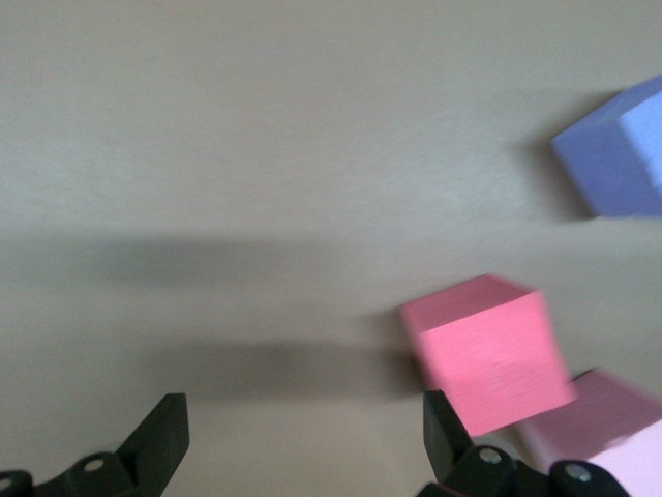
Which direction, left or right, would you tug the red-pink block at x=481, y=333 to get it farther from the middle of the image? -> right
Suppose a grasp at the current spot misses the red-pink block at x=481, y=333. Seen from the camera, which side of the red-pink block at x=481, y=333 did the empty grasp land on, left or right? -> left
